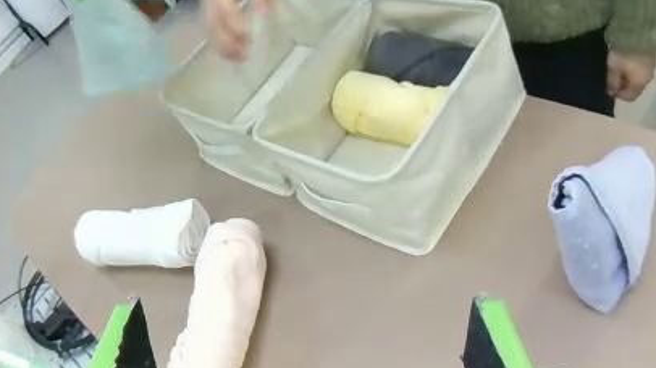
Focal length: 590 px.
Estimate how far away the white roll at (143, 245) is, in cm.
82.6
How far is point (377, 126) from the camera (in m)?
0.76
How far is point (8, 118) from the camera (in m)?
3.48
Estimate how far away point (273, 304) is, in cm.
70.8
